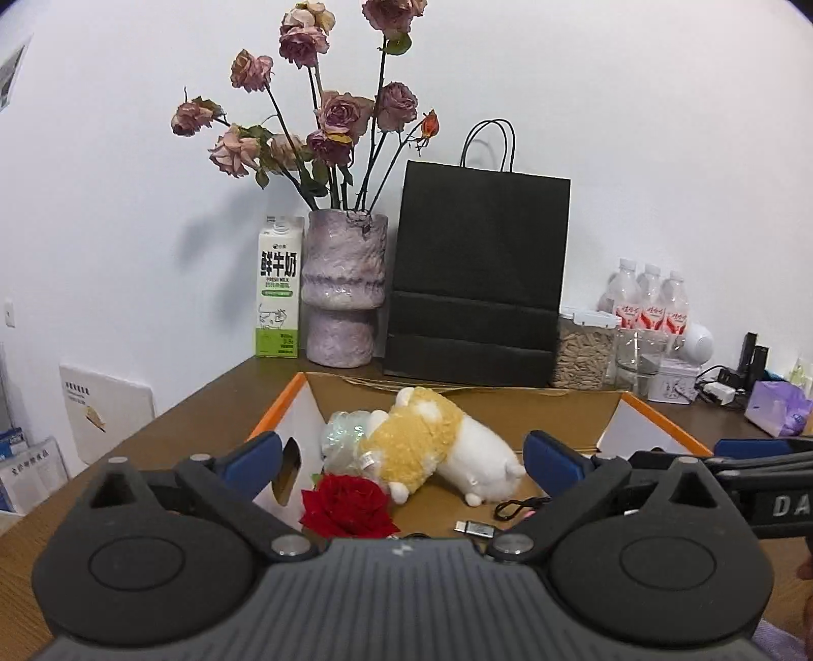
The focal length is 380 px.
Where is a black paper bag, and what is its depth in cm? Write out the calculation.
Position in the image: (481, 237)
Edge pixels: (395, 267), (561, 285)
Apparent size = sqrt((561 - 395)^2 + (285 - 267)^2) = 167 px
Real size ≈ 25.1 cm
Distance = focal length * real size / apparent size = 380 * 25.1 / 167 = 57.1 cm
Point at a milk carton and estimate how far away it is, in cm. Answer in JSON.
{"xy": [275, 333], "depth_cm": 60.5}
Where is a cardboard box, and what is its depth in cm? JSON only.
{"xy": [616, 423], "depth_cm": 34.8}
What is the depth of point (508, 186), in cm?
51.8
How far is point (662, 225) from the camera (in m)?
0.595
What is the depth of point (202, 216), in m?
0.675
